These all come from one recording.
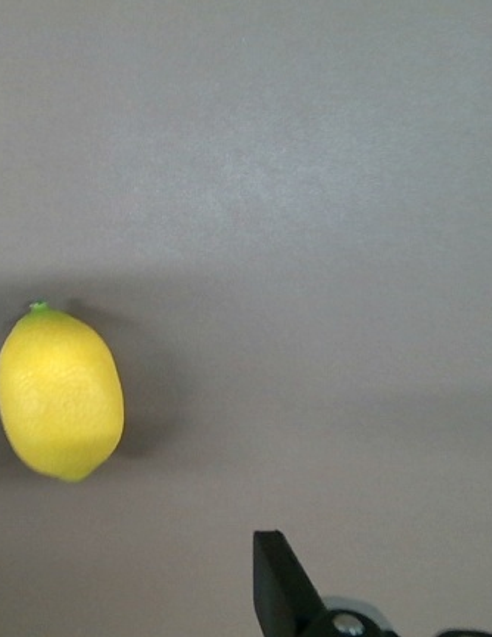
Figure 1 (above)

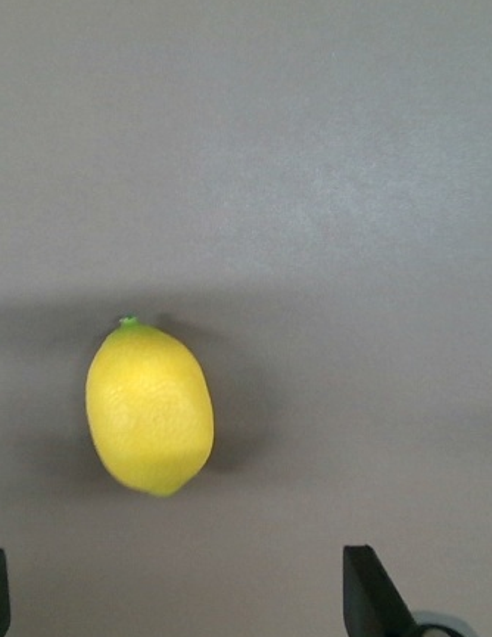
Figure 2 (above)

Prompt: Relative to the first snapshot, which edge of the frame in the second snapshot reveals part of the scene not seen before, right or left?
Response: Left

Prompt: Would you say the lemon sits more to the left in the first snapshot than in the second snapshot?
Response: Yes

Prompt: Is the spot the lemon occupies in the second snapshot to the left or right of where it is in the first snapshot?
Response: Right

